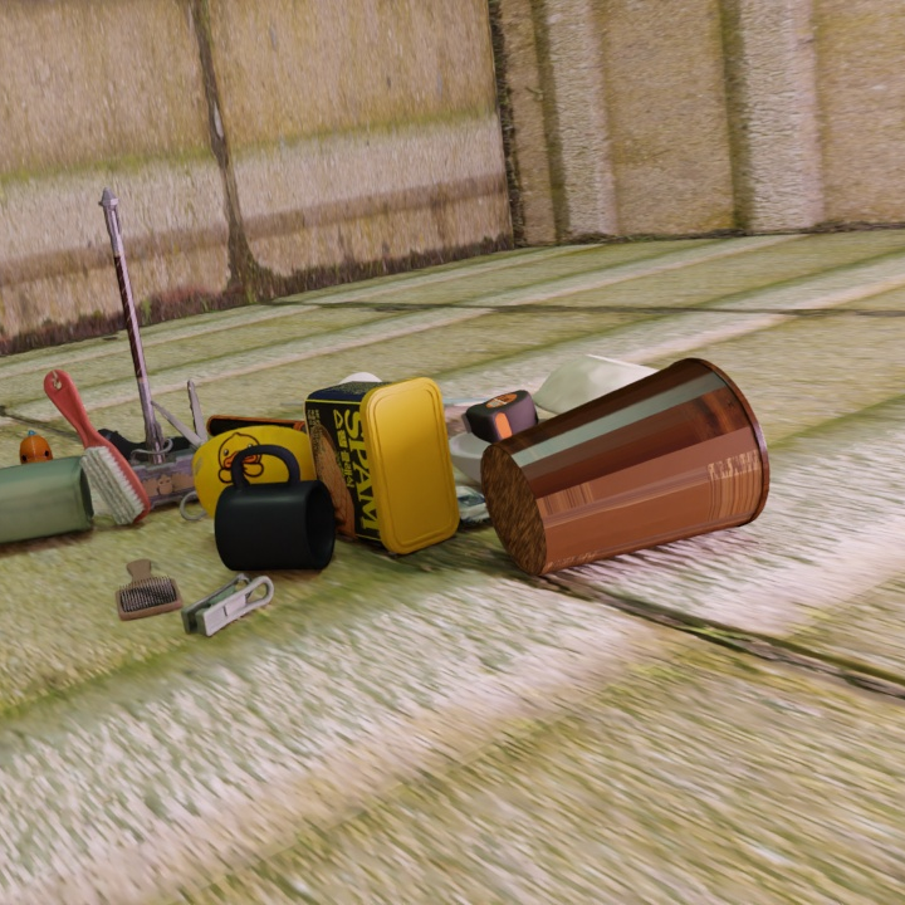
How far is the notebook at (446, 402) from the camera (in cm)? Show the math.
Edges: (293, 402), (484, 401)
True size ≈ 23.4 cm
Size in the image = √((484 − 293)² + (402 − 401)²) = 191 px
Focal length ≈ 1150 px
Distance from the camera = focal length × true size ÷ size in the image = 1150 × 23.4 ÷ 191 = 140.9 cm
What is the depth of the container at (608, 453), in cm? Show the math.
Edges: (485, 498), (761, 429)
True size ≈ 20.9 cm
Size in the image = √((761 − 485)² + (498 − 429)²) = 284 px
Distance from the camera = focal length × true size ÷ size in the image = 1150 × 20.9 ÷ 284 = 84.6 cm
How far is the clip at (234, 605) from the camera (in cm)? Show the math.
Edges: (184, 629), (272, 580)
True size ≈ 7.4 cm
Size in the image = √((272 − 184)² + (629 − 580)²) = 101 px
Distance from the camera = focal length × true size ÷ size in the image = 1150 × 7.4 ÷ 101 = 84.3 cm
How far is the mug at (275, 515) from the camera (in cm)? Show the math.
Edges: (275, 445), (275, 570)
True size ≈ 10.1 cm
Size in the image = 570 − 445 = 125 px
Distance from the camera = focal length × true size ÷ size in the image = 1150 × 10.1 ÷ 125 = 92.9 cm
